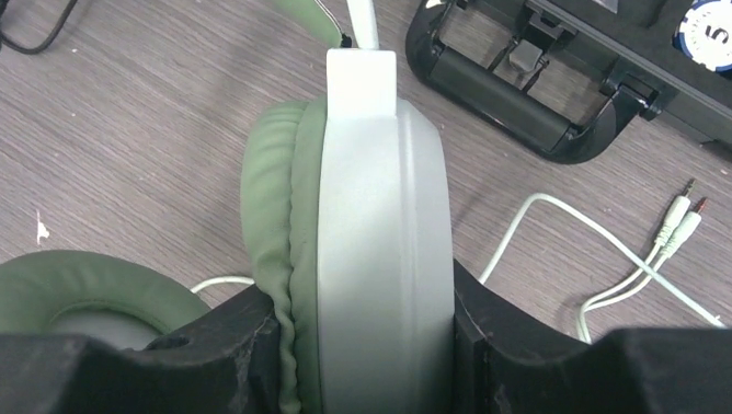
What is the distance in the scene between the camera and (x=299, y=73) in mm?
319

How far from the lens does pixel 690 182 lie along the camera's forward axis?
0.950ft

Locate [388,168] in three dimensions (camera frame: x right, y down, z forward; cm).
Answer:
(0.5, -0.8, 10.0)

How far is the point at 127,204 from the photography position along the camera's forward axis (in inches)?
12.90

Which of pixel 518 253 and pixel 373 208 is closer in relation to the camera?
pixel 373 208

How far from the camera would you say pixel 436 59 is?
0.936 ft

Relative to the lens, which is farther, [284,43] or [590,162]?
[284,43]

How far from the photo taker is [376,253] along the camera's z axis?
3.74 inches

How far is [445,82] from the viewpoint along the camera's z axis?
28.9 cm

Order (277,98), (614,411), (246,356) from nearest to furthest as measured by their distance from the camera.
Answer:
(614,411)
(246,356)
(277,98)

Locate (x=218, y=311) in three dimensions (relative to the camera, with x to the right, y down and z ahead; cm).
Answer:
(-2.9, 2.0, 9.3)

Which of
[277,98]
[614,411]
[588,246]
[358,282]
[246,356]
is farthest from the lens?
[277,98]

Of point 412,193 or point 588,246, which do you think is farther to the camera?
point 588,246

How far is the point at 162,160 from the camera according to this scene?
12.85 inches

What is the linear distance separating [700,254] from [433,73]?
0.665ft

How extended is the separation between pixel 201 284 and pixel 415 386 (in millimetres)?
255

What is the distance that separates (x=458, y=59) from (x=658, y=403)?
10.79 inches

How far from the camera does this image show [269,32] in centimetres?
32.2

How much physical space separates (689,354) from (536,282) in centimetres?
28.1

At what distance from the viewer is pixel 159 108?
1.076 ft

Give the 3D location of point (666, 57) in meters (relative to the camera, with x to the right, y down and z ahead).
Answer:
(0.161, -0.080, 0.245)

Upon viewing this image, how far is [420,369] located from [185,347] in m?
0.045

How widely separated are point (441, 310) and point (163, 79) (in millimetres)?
299
